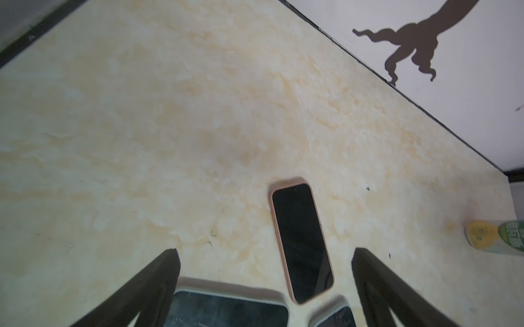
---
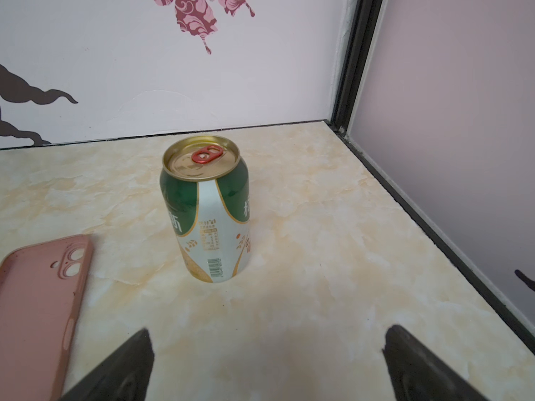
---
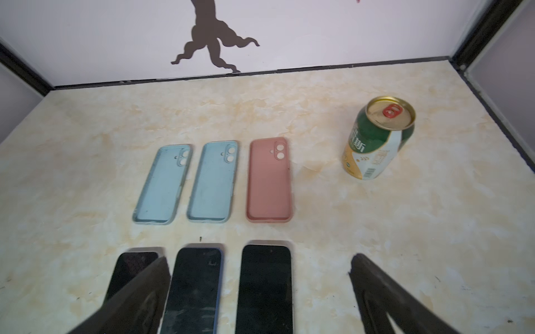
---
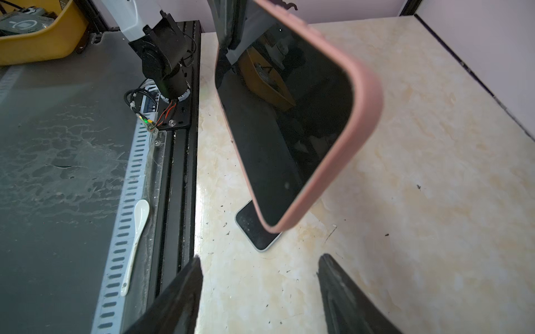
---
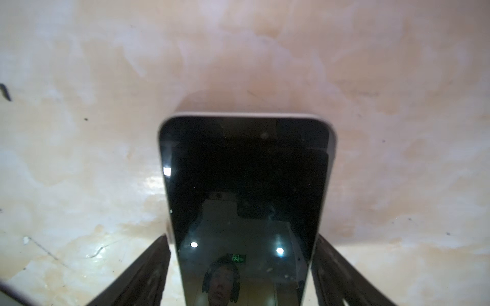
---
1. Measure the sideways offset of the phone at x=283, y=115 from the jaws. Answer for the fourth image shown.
0.009 m to the right, roughly.
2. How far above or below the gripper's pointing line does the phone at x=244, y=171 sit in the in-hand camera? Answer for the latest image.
Estimate: 0.046 m up.
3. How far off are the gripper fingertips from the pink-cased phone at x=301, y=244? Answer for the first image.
About 0.200 m from the pink-cased phone at x=301, y=244.
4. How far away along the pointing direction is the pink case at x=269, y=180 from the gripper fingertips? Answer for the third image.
0.216 m along the approach axis.
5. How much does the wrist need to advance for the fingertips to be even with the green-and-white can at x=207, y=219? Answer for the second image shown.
0.084 m forward.
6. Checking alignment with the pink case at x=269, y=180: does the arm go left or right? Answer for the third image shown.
The answer is right.
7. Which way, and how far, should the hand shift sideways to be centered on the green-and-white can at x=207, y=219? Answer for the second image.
0.045 m to the left, more or less.
